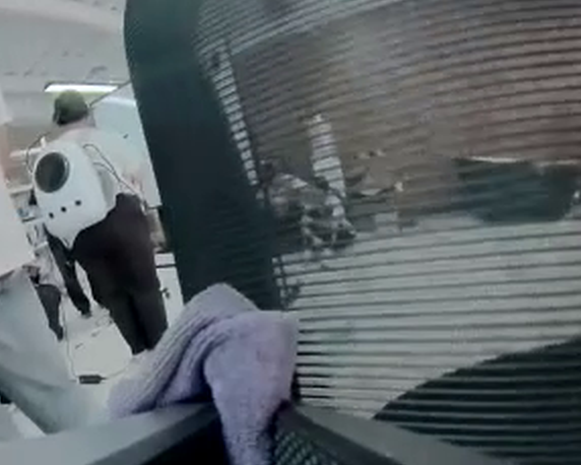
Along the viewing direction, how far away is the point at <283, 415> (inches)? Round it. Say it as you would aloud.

three inches

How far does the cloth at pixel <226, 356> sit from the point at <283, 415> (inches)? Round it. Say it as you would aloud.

one inch

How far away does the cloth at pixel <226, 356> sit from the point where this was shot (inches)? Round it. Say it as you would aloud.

three inches

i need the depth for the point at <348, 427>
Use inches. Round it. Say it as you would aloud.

three inches

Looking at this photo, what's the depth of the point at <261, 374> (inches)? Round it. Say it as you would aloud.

three inches

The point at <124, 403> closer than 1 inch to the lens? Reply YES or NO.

NO

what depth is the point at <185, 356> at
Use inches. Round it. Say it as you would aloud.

four inches

